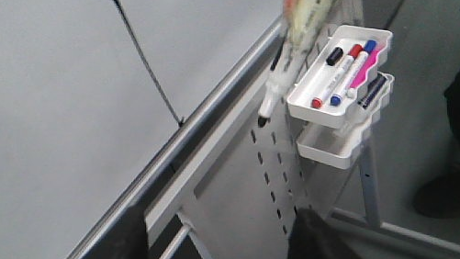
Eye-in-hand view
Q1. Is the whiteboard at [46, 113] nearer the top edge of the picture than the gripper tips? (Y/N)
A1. Y.

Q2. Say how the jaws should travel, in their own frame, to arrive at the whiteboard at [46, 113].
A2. Left by 4.8 inches, down by 1.8 inches, forward by 8.3 inches.

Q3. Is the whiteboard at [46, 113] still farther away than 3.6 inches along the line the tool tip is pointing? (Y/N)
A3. Y.

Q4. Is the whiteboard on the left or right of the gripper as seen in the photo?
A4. Left.

